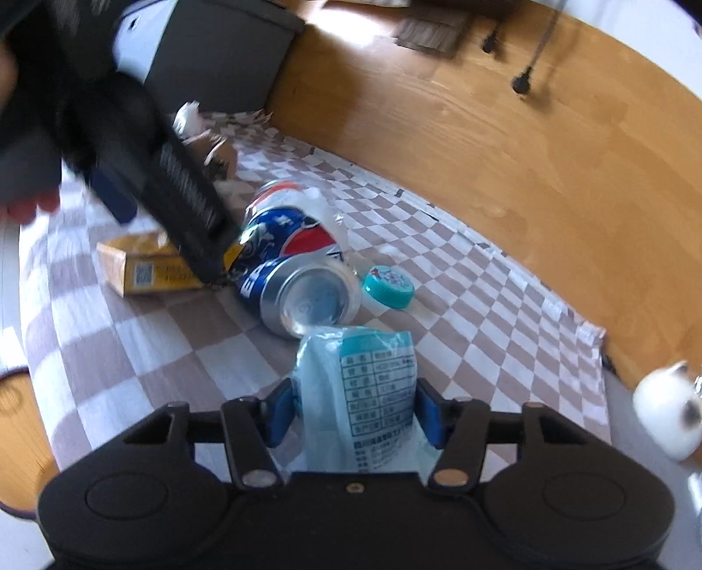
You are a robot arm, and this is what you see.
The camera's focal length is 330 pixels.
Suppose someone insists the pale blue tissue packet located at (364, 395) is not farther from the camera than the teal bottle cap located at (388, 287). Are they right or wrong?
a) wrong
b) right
b
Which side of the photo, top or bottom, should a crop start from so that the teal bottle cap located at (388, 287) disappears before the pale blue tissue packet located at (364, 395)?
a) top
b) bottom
a
